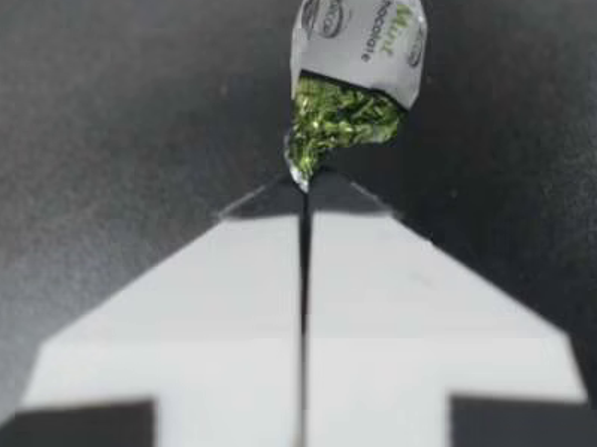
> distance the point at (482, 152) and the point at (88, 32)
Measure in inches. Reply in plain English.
A string stretched from the point at (482, 152) to the point at (88, 32) would measure 7.7 in.
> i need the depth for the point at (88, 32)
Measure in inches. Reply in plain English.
The camera is separated from the point at (88, 32) by 17.5 in.
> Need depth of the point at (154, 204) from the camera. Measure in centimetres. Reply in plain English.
The range from the camera to the point at (154, 204) is 39.7 cm.
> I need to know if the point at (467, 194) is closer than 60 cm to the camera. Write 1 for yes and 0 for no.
1
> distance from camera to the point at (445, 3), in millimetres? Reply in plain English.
From where the picture was taken, the point at (445, 3) is about 402 mm away.
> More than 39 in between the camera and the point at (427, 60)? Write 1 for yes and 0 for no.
0
